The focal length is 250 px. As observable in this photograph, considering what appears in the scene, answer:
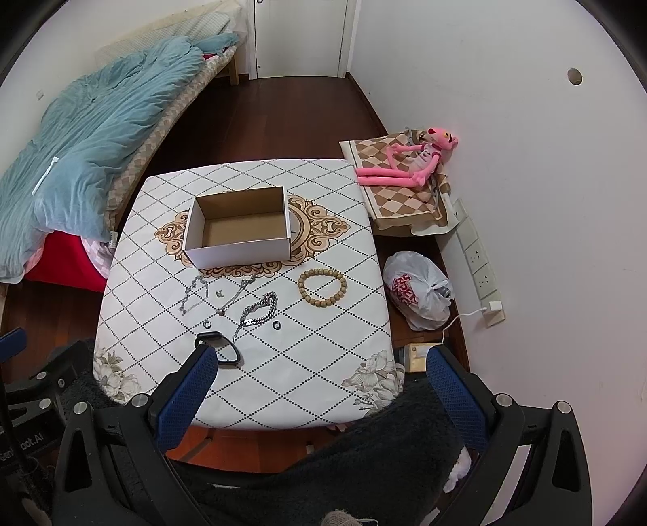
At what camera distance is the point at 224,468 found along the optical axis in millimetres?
593

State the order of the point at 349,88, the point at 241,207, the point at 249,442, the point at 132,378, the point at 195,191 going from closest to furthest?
the point at 132,378 < the point at 241,207 < the point at 195,191 < the point at 249,442 < the point at 349,88

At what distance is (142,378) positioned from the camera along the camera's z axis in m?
0.325

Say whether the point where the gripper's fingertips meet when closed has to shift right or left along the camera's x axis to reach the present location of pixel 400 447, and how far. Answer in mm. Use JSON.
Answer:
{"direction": "right", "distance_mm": 98}

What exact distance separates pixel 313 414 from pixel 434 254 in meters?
0.825

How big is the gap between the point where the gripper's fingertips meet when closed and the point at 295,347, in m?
0.267

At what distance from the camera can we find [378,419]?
0.992 ft

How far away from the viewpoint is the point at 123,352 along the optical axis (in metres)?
0.339

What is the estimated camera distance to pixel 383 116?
4.353 ft

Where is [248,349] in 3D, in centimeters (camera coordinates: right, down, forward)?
(-11.5, 11.8, 37.3)

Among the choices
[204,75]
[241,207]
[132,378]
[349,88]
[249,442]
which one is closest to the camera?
[132,378]

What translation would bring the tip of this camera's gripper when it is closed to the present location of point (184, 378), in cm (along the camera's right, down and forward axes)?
(-5.2, 0.2, -5.2)

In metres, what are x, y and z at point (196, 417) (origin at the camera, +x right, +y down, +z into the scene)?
(-0.197, 0.225, 0.312)

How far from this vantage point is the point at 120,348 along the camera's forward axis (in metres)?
0.340

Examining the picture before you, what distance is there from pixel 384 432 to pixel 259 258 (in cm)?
34.3

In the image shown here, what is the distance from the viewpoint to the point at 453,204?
0.795 metres

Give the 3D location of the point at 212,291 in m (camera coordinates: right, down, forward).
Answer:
(-0.192, 0.028, 0.411)

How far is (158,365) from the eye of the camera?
34.1cm

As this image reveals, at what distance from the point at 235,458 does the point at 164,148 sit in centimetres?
175.6

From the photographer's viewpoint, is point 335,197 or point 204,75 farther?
point 204,75

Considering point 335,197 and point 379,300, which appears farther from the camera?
point 335,197

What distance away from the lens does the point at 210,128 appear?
54.00 inches

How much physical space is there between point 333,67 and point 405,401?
8.766ft

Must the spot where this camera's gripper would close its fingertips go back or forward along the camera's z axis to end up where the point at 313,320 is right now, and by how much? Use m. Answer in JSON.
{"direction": "forward", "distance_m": 0.274}

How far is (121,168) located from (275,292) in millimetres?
640

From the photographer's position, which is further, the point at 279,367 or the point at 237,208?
the point at 237,208

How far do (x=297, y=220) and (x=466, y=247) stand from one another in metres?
0.604
